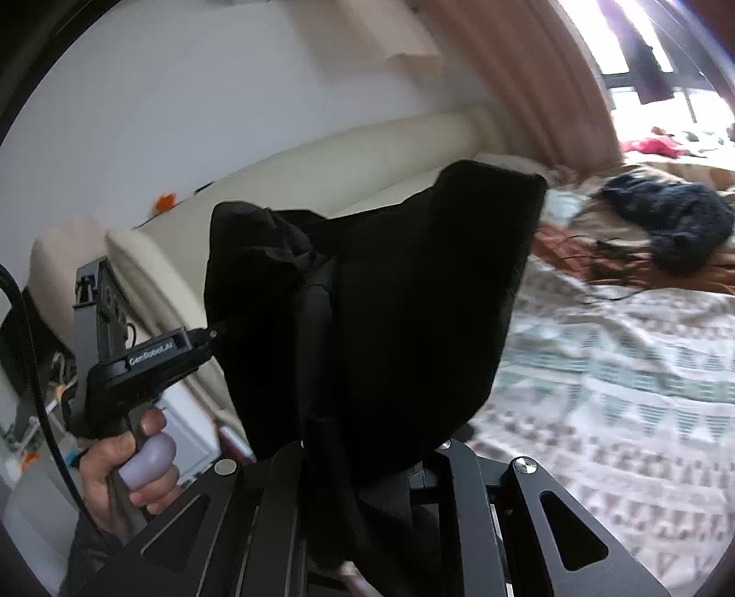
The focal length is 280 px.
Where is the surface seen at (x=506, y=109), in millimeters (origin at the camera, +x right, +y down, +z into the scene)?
(740, -1135, 1116)

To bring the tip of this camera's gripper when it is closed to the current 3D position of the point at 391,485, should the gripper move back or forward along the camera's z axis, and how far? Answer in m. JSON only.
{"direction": "back", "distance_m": 0.059}

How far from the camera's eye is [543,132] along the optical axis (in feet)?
3.43

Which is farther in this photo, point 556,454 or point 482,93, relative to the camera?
point 482,93

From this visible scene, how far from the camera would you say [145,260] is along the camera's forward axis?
427mm

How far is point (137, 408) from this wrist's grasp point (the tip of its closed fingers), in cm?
19.7

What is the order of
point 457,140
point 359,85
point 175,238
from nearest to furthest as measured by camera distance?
point 175,238
point 359,85
point 457,140

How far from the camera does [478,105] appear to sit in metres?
1.19

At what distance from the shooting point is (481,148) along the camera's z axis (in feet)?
4.02

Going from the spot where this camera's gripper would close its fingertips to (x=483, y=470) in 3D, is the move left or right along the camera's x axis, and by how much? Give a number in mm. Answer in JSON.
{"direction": "right", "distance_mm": 31}

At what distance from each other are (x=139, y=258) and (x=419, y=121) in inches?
46.89

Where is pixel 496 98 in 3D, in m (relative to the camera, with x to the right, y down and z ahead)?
(0.688, -1.203, 1.098)

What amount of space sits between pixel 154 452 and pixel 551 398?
562 mm

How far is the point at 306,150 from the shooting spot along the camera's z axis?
0.81 meters

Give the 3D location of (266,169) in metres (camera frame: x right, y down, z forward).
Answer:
(-0.317, -0.450, 0.740)

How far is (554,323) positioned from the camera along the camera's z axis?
22.79 inches

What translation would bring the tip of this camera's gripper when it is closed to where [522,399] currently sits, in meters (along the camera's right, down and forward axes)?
(0.278, 0.116, 0.327)

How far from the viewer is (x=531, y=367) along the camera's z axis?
1.670 ft

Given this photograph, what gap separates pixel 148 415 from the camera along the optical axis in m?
0.17

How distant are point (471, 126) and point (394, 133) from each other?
57.0 centimetres

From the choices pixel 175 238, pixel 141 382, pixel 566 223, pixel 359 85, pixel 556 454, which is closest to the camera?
pixel 141 382

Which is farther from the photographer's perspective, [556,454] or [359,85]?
[359,85]

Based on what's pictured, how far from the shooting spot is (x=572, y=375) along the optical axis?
434mm

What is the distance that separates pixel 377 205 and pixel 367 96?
62.8cm

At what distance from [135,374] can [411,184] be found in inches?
41.77

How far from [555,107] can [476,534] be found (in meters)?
1.65

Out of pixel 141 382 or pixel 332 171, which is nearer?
pixel 141 382
